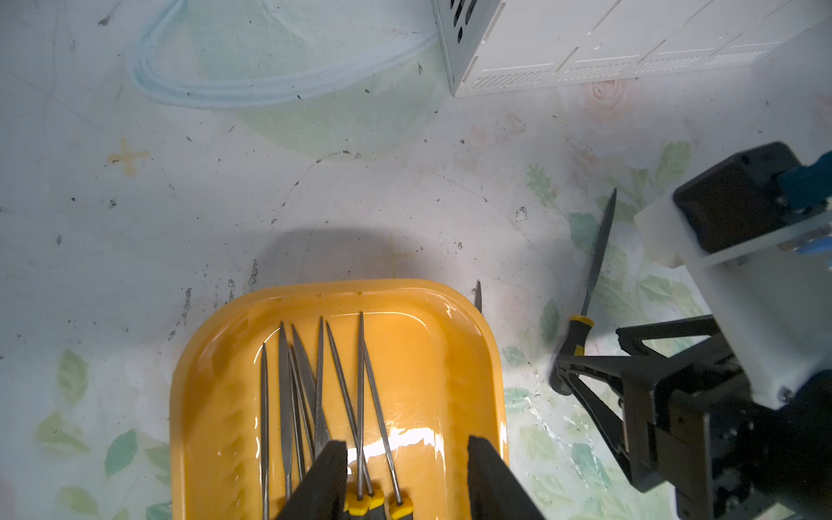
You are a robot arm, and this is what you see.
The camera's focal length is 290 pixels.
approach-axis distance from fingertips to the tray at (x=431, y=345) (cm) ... 11.4
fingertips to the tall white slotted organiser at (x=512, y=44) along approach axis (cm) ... 17.8
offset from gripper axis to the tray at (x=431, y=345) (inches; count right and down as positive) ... (+0.7, +2.1)
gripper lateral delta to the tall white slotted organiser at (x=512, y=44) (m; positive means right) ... +0.071
